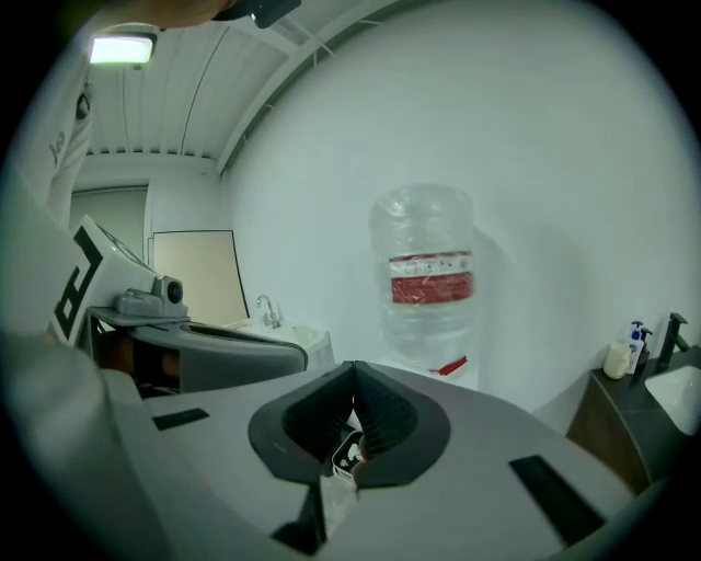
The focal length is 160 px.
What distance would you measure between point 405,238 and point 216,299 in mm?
1836

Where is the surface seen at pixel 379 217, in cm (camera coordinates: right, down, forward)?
(6.6, -14.9, 38.1)

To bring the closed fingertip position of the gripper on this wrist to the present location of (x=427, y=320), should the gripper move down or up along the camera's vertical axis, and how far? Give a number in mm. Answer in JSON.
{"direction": "down", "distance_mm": 32}

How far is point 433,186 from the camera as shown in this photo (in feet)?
1.004

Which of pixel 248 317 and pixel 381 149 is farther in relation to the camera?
pixel 248 317

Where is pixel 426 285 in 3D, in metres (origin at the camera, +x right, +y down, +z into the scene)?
(0.148, 0.012, 0.313)

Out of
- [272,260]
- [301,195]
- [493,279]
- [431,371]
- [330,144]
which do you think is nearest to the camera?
[431,371]

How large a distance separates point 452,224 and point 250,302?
5.860 ft

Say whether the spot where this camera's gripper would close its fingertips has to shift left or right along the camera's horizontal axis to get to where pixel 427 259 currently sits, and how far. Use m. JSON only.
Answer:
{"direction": "right", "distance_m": 0.156}

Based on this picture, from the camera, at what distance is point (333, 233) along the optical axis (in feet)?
2.542

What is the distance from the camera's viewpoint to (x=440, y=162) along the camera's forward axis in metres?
0.459

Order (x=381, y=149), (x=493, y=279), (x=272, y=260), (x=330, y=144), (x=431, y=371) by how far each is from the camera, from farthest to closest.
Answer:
(x=272, y=260)
(x=330, y=144)
(x=381, y=149)
(x=493, y=279)
(x=431, y=371)

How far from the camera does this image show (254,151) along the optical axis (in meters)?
1.217

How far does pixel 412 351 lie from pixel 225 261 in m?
1.948

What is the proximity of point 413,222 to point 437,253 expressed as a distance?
0.081m

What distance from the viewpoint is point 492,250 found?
1.358ft

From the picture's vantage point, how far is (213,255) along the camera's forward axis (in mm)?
1437

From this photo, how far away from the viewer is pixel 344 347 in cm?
83.0

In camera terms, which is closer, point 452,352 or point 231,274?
point 452,352

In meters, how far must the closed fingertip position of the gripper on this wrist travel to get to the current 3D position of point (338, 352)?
0.830

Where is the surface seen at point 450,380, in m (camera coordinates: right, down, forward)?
(0.249, 0.256, 0.344)

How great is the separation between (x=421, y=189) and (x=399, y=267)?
0.178m

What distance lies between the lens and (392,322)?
37.4 cm

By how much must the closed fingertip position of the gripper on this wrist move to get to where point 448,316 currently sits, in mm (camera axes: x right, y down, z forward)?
(205, 22, 202)

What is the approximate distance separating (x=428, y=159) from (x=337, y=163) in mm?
432

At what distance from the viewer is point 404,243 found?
334 mm

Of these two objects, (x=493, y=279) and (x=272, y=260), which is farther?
(x=272, y=260)
